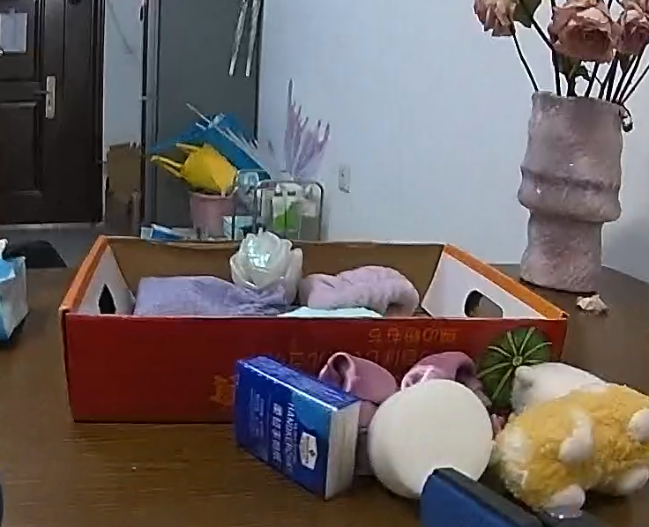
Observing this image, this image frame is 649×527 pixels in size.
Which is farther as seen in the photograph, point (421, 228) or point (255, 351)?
point (421, 228)

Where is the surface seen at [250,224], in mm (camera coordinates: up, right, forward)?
(141, -262, 2360)

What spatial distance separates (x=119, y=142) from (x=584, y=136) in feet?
13.95

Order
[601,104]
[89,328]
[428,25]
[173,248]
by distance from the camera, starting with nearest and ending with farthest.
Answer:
[89,328] < [173,248] < [601,104] < [428,25]

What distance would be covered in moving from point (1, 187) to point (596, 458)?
15.652ft

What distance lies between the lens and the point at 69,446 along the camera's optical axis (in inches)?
13.43

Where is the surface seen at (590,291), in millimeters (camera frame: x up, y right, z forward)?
(-30, 340, 791)

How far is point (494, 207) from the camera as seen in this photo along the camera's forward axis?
4.354ft

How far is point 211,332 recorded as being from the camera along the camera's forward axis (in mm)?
366

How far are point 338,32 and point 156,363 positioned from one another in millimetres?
1966

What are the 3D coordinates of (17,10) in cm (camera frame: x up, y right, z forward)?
(186.8, -211.6, 410.7)

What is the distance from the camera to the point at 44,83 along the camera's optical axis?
4295mm

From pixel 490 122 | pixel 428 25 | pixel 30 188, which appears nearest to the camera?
pixel 490 122

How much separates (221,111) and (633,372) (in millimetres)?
2808

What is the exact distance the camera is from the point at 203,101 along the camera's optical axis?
120.95 inches

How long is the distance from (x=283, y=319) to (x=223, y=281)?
0.18 meters

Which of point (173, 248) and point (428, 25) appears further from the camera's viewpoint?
point (428, 25)

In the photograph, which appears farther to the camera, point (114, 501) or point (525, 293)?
point (525, 293)

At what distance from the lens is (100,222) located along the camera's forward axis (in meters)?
4.63

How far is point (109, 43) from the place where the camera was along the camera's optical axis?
4.38m

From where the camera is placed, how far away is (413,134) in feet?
5.44

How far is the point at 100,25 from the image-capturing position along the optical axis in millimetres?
4330

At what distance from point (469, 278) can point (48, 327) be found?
364 mm
